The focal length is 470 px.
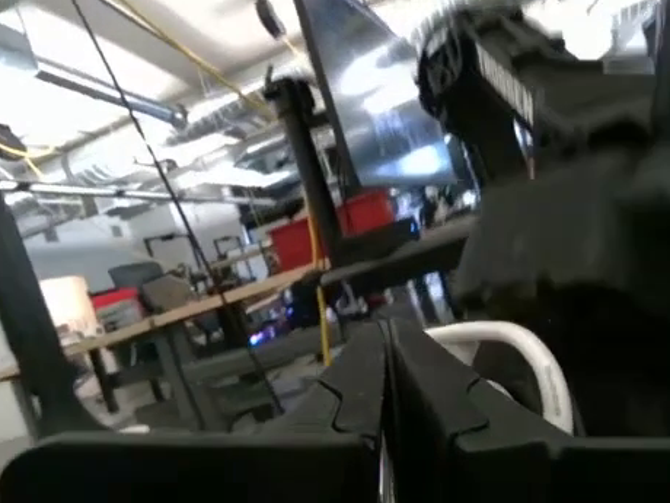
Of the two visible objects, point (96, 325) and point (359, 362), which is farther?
point (96, 325)

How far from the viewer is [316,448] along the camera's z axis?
3.4cm

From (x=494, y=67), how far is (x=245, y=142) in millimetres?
5364

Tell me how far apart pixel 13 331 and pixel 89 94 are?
2.771m

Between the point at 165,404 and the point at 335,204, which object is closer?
the point at 335,204

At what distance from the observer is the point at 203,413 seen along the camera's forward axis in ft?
7.815

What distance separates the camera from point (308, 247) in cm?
199.8

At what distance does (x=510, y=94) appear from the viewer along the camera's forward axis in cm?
28.6

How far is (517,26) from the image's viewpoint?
326 mm

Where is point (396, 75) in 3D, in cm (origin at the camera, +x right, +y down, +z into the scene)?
(14.8, -41.9, 112.5)

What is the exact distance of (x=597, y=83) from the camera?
0.243 m

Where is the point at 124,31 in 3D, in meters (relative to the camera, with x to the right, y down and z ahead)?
(-1.580, -1.651, 3.573)

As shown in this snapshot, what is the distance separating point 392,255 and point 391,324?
0.741m

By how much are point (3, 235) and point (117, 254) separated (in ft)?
12.458

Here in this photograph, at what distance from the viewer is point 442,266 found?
825 millimetres

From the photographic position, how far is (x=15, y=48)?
290.5 cm

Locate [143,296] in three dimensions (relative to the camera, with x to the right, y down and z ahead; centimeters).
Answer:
(-111.0, 26.3, 274.6)

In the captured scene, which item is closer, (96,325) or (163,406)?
(96,325)

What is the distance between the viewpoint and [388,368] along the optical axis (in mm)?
85

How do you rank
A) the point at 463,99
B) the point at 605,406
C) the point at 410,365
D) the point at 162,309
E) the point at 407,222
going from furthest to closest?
the point at 162,309 > the point at 407,222 > the point at 463,99 > the point at 605,406 > the point at 410,365

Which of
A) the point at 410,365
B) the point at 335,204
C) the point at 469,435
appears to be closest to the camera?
the point at 469,435

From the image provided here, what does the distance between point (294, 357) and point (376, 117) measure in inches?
58.67

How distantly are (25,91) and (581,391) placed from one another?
4.394 metres
